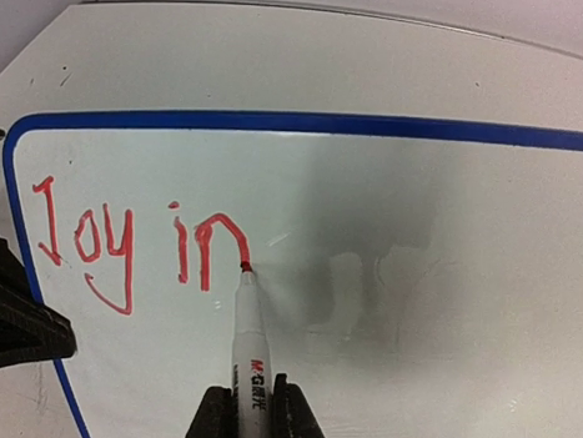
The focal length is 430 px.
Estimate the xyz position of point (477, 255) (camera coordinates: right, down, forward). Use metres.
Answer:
(0.059, 0.012, 0.129)

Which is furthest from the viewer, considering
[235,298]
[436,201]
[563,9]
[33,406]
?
[563,9]

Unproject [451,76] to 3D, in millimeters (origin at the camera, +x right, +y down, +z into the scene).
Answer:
(173, -148, 421)

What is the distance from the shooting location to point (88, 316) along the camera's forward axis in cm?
16.4

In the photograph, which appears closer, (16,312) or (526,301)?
(526,301)

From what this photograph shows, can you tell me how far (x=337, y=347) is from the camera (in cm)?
15.1

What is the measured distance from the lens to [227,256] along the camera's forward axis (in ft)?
0.463

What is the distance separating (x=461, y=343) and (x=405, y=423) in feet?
0.155

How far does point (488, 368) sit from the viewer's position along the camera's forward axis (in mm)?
147

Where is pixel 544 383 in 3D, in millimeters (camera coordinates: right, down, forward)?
(104, 68, 147)

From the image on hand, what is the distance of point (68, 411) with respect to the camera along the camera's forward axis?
262 millimetres

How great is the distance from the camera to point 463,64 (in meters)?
0.432

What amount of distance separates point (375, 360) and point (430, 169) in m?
0.074

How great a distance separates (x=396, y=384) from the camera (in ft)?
0.511

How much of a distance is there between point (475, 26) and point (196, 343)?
1.739 ft

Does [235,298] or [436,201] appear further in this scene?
[235,298]

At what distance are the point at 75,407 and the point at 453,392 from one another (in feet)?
0.610

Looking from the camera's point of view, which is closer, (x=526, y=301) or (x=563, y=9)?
(x=526, y=301)

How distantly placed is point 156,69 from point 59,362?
1.267 ft

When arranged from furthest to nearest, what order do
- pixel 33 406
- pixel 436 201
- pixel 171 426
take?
1. pixel 33 406
2. pixel 171 426
3. pixel 436 201

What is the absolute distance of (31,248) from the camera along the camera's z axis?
15.2cm

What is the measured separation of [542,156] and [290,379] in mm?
120

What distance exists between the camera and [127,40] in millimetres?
518
